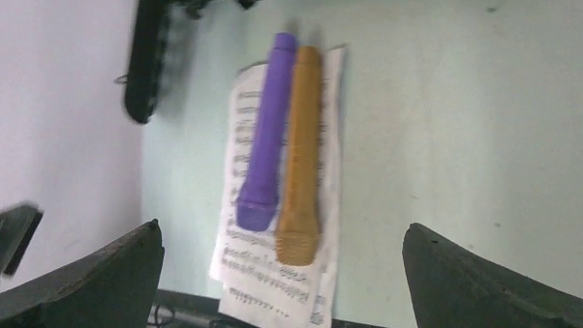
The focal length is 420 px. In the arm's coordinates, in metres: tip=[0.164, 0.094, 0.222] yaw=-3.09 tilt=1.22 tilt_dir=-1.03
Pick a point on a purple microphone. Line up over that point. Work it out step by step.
Purple microphone: at (257, 206)
Spot straight below the gripper: (534, 218)
Offset right in the picture ~ -0.279 m
Offset up in the picture ~ 0.011 m
Picture right, in the arm's axes = (cos(yaw), sin(yaw)) = (cos(-3.09), sin(-3.09)) = (-0.999, -0.052)
Picture up, in the arm's axes = (-sin(yaw), cos(yaw)) = (0.052, -0.999)
Move = offset right * picture right + offset up * picture up = -0.279 * (-0.999, -0.052) + 0.011 * (0.052, -0.999) = (0.279, 0.004) m
Target = tip + move = (0.164, 0.094) + (0.279, 0.004) = (0.443, 0.098) m
Length of the move = sqrt(0.279**2 + 0.004**2) = 0.279 m
Lined up before moving (within 0.02 m)? 0.279 >= 0.02, so no
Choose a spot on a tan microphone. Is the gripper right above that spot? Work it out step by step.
Tan microphone: at (296, 231)
Spot straight below the gripper: (534, 218)
Offset right in the picture ~ -0.209 m
Offset up in the picture ~ -0.014 m
Picture right, in the arm's axes = (cos(yaw), sin(yaw)) = (cos(-3.09), sin(-3.09)) = (-0.999, -0.052)
Picture up, in the arm's axes = (-sin(yaw), cos(yaw)) = (0.052, -0.999)
Move = offset right * picture right + offset up * picture up = -0.209 * (-0.999, -0.052) + (-0.014) * (0.052, -0.999) = (0.208, 0.025) m
Target = tip + move = (0.164, 0.094) + (0.208, 0.025) = (0.372, 0.119) m
Length of the move = sqrt(0.208**2 + 0.025**2) = 0.209 m
Lined up (within 0.02 m)? 0.209 >= 0.02, so no
